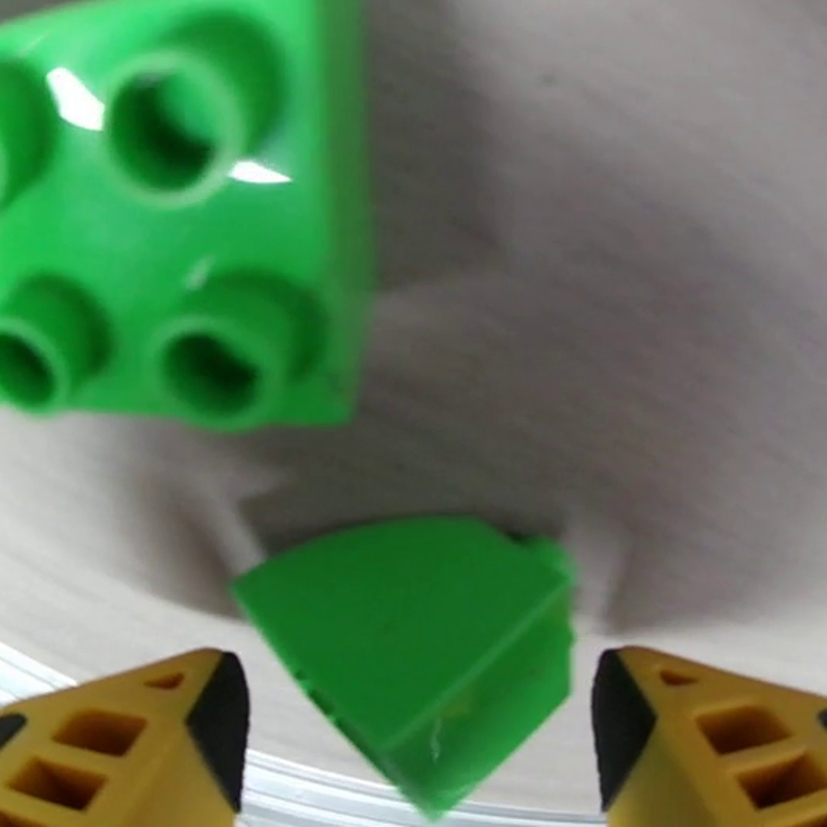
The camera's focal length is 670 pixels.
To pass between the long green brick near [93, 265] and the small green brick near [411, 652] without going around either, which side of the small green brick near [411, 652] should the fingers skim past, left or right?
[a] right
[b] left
[b] left
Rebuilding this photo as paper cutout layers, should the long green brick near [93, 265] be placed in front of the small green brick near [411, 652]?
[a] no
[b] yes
[b] yes
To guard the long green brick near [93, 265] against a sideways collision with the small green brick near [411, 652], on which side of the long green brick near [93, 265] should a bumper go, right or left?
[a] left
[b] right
[b] right
